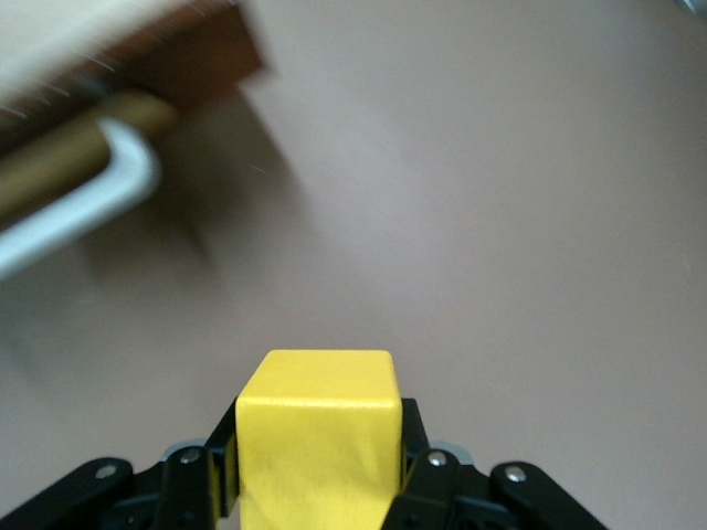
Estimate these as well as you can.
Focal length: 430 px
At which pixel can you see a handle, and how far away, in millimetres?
column 78, row 215, 210 mm
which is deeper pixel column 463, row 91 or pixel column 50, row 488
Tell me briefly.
Pixel column 463, row 91 sits farther back.
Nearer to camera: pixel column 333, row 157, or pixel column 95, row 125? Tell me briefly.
Pixel column 95, row 125.
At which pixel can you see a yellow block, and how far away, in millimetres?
column 319, row 437, 124 mm
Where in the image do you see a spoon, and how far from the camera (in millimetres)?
This photo doesn't show any spoon.
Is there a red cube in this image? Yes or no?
no
